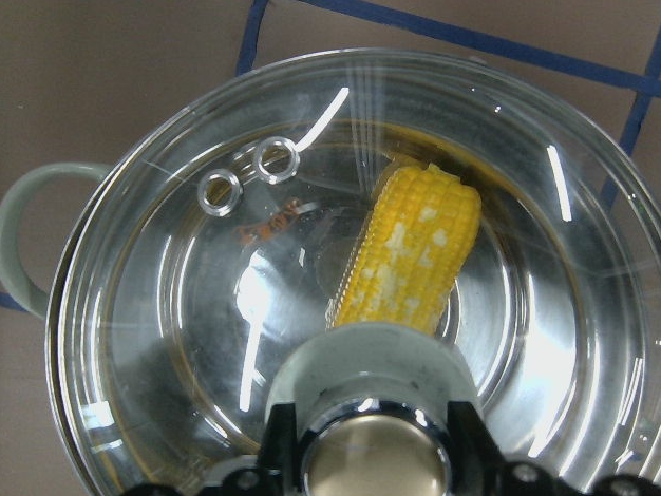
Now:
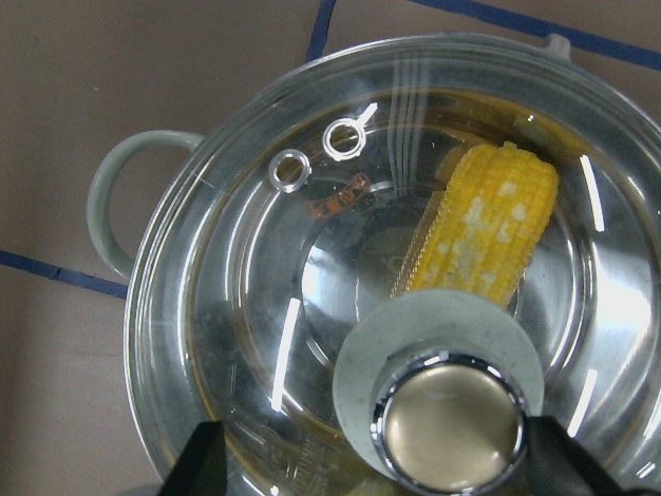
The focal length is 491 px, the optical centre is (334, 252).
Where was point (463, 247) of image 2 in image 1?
[386, 272]
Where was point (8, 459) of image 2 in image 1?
out of view
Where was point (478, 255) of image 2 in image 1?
[402, 281]
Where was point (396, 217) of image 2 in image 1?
[331, 235]
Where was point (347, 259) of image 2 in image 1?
[284, 278]
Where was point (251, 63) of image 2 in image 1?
[181, 78]
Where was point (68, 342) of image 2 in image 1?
[6, 366]
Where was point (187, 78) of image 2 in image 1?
[115, 94]
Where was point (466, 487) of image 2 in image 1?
out of view
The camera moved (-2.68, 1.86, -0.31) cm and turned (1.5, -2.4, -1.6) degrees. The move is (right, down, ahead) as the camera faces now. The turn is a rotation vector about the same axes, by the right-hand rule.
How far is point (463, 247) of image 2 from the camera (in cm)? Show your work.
Match in image 1: (386, 272)
Lens distortion: small
Corrected for the turn = (386, 272) rotated by (-1.5, 2.4, 1.6) degrees = (406, 287)
Parallax in x = 406 − 463 = -57 px
Pixels from centre = 406 − 334 = 72 px
Depth = (focal length × move right − pixels from centre × move ahead) ÷ parallax = (491 × (-2.68) − 72 × (-0.31)) ÷ (-57) = (-1315.88 − (-22.32)) ÷ (-57) = -1293.56 ÷ (-57) = 22.7 cm
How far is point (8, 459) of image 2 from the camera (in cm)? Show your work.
Match in image 1: out of view, so can't triangulate
Estimated depth ≈ 37.3 cm
